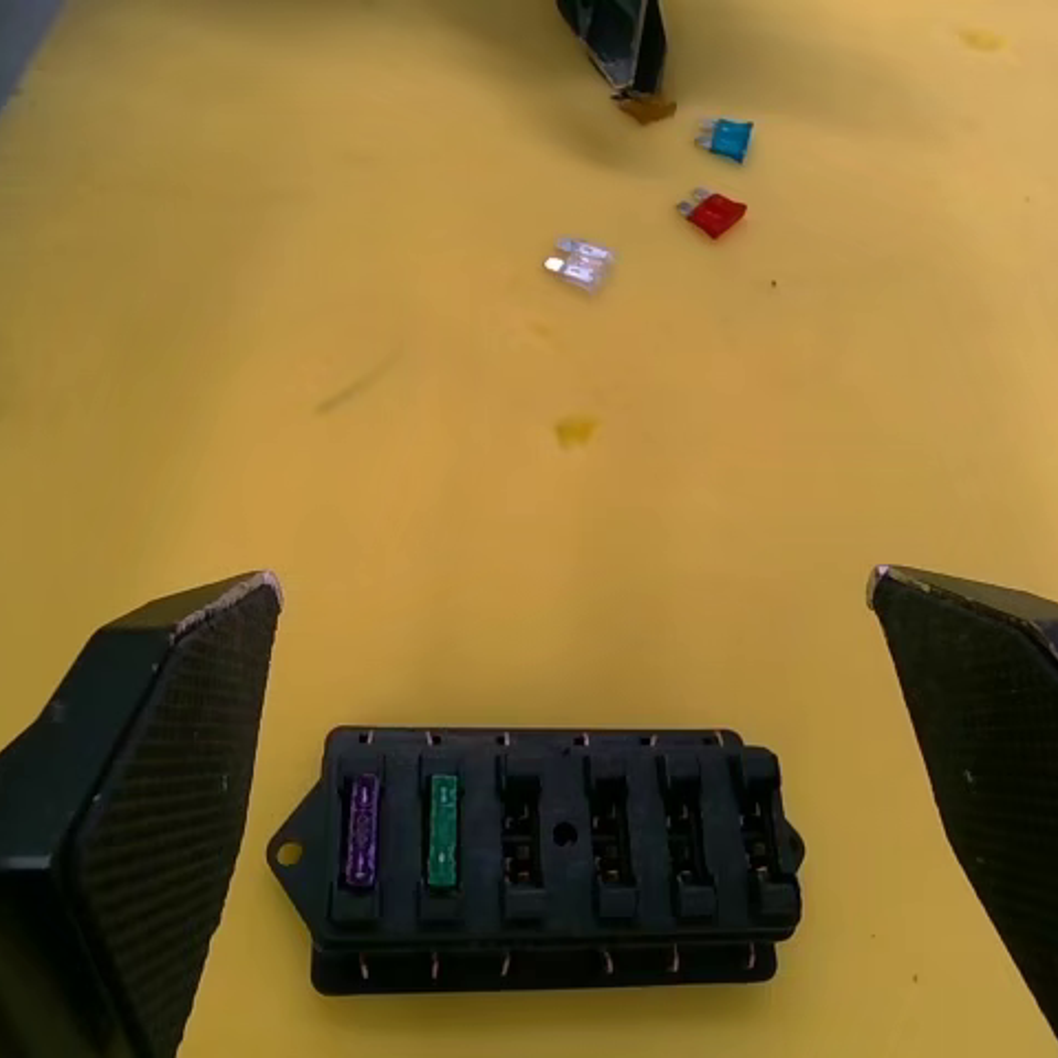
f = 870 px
Prompt: Is the black fuse box at (452, 858) wider than 3 centimeters across? Format: JSON
Response: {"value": true}

Prompt: Which side of the image should the purple fuse at (360, 847) move toward to become horizontally centred? Format: JSON
Response: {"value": "right"}

